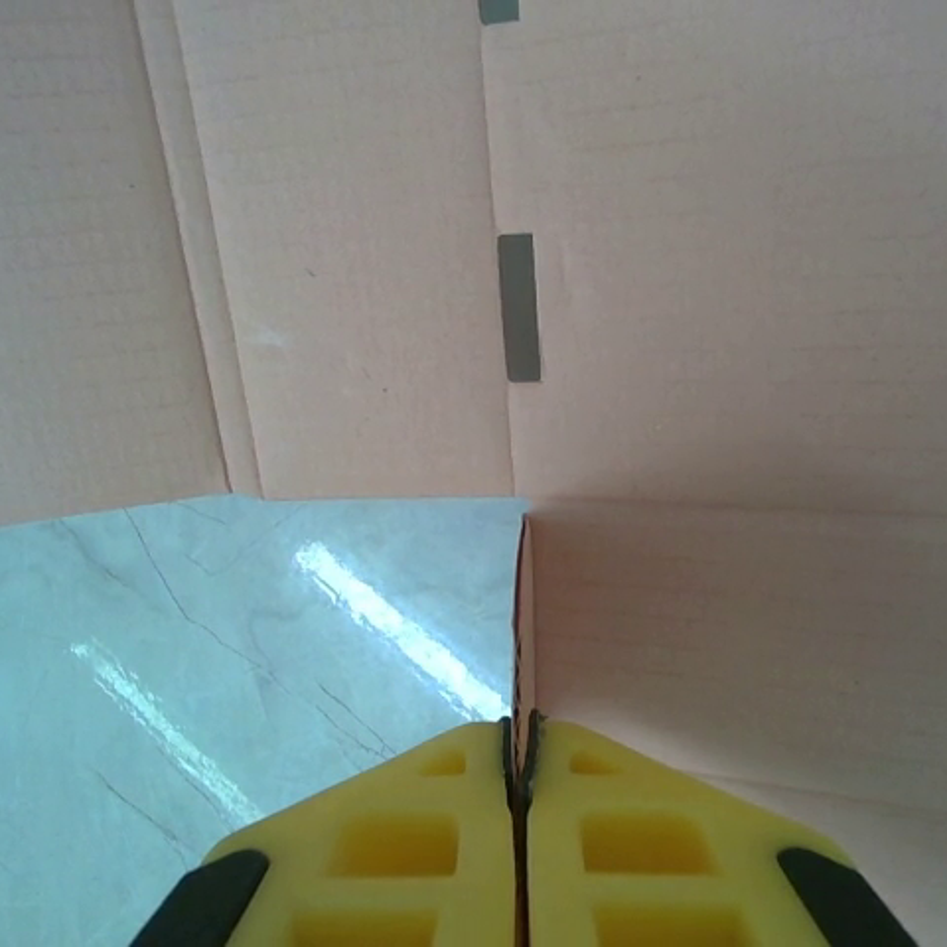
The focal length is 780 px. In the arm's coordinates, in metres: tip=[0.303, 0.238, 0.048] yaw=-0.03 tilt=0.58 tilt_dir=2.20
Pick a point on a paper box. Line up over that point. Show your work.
Paper box: at (774, 296)
Going straight down, the gripper lands at: (586, 702)
Error right in the image ≈ 0.029 m
Error up in the image ≈ 0.057 m
Image right, in the arm's axes = (cos(yaw), sin(yaw)) = (cos(-0.03), sin(-0.03)) = (1.000, -0.030)
Image up, in the arm's axes = (-sin(yaw), cos(yaw)) = (0.030, 1.000)
Move = error right × image right + error up × image up = 0.029 × (1.000, -0.030) + 0.057 × (0.030, 1.000) = (0.031, 0.056) m
Goal = tip + move = (0.303, 0.238) + (0.031, 0.056) = (0.334, 0.294) m
Distance to move = √(0.031² + 0.056²) = 0.064 m
Lined up to begin with (within 0.02 m)? 0.064 ≥ 0.02, so no
